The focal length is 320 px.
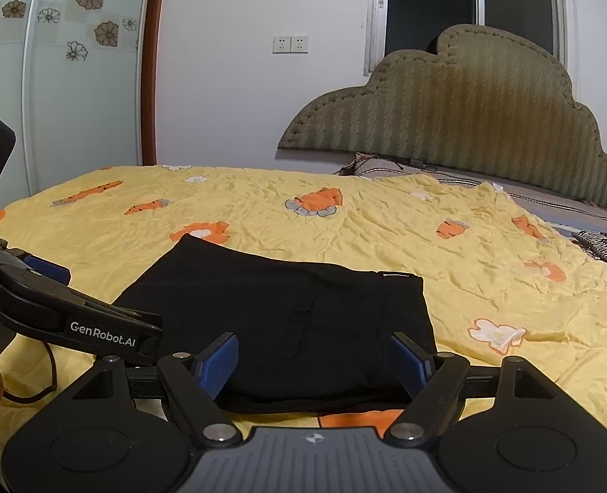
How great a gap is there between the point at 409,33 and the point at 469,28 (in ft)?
1.045

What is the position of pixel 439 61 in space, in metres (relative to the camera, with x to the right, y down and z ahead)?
(0.635, -0.905, 1.213)

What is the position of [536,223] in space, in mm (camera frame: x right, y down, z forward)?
(595, -69, 640)

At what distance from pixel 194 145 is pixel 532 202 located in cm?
171.2

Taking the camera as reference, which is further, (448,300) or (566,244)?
(566,244)

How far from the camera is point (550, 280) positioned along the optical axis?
1.178ft

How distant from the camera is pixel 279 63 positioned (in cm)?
138.7

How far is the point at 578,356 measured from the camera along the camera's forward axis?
0.217 meters

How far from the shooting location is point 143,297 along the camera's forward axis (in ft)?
0.934

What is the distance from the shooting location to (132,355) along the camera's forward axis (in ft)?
0.428

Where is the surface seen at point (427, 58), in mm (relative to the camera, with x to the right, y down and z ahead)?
(578, -915, 1221)

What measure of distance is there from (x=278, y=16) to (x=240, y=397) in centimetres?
168.5

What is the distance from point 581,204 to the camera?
123.5 centimetres

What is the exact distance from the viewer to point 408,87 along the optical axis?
1.299 meters

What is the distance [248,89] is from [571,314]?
160.6 centimetres

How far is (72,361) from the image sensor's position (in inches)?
7.94

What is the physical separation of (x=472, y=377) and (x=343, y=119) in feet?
4.936

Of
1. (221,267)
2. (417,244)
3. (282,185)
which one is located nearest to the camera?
(221,267)

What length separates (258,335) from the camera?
0.811 ft

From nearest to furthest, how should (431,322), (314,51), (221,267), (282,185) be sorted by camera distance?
(431,322) < (221,267) < (282,185) < (314,51)

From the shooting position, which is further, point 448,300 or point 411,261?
point 411,261

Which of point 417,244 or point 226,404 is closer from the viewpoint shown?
point 226,404

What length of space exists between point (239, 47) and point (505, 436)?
68.80 inches
